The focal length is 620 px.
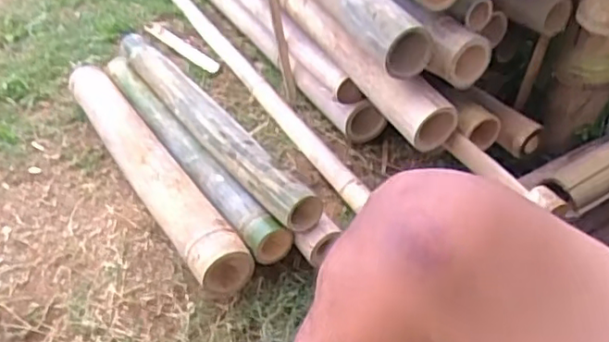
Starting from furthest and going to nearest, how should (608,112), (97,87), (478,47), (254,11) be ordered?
(254,11) → (97,87) → (608,112) → (478,47)

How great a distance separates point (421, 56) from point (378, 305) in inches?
18.38

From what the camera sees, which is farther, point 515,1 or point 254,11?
point 254,11

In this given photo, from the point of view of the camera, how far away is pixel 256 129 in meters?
1.146

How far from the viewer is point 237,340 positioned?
82.0cm

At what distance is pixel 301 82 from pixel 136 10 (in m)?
0.711

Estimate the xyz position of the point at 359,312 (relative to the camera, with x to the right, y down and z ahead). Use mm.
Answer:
(34, 88, 383)

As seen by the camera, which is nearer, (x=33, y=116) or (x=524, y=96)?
(x=524, y=96)

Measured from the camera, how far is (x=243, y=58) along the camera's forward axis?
4.267 feet

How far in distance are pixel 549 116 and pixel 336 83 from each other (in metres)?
0.350

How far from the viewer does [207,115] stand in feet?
3.248

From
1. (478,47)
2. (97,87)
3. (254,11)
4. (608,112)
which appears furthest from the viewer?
(254,11)

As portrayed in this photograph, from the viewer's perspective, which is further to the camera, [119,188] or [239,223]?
[119,188]

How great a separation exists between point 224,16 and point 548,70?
0.867 metres

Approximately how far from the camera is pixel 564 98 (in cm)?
97.2

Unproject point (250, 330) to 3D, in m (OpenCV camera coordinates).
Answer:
(-0.073, 0.214, 0.828)

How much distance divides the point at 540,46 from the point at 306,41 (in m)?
0.380

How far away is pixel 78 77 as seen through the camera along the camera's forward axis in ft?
4.135

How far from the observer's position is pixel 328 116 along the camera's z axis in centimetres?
110.8

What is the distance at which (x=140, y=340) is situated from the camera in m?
0.813

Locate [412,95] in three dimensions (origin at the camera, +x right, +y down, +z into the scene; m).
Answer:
(0.140, -0.098, 0.805)

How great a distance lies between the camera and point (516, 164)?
0.955 m

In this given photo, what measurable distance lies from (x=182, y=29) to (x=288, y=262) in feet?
2.733
